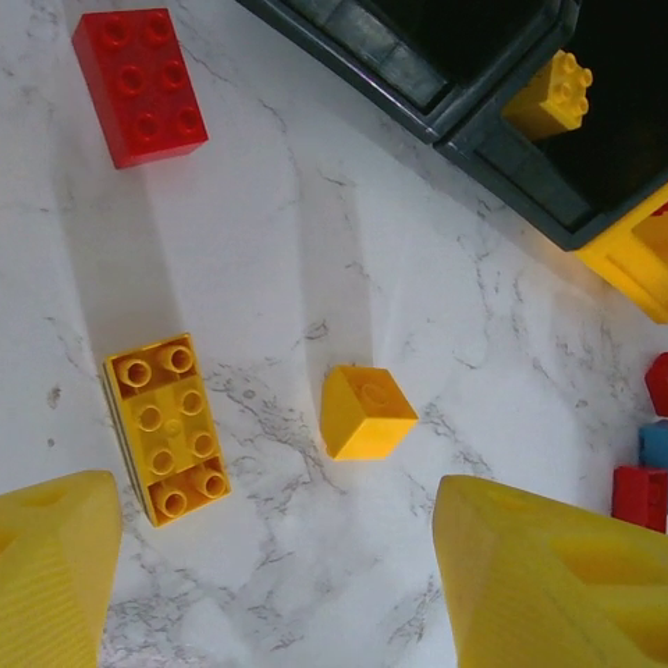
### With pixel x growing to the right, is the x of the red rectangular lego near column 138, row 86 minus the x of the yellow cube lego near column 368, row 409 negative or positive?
negative

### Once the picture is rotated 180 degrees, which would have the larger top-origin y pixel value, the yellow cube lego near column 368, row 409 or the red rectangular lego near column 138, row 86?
the red rectangular lego

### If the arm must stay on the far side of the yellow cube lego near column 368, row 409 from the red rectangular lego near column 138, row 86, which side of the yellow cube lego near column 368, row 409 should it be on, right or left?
right

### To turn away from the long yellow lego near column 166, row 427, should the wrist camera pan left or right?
right

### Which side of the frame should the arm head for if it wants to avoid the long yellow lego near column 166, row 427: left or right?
right

